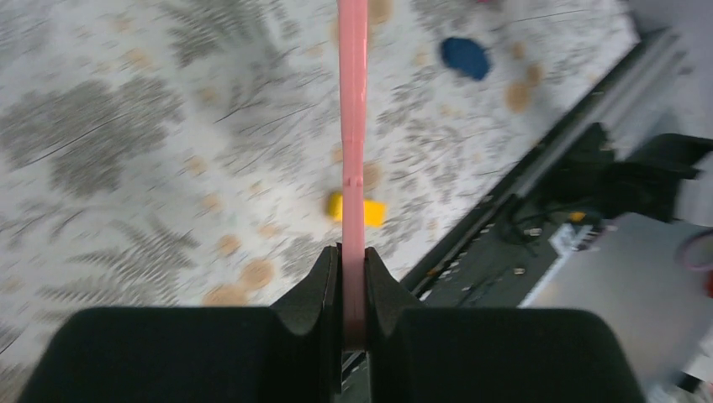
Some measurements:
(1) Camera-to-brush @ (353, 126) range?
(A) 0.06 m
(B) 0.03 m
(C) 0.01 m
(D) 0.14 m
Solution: D
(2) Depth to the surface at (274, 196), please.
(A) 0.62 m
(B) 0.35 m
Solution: B
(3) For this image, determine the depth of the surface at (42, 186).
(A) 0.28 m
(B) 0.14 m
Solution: A
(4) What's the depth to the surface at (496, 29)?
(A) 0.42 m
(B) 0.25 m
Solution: A
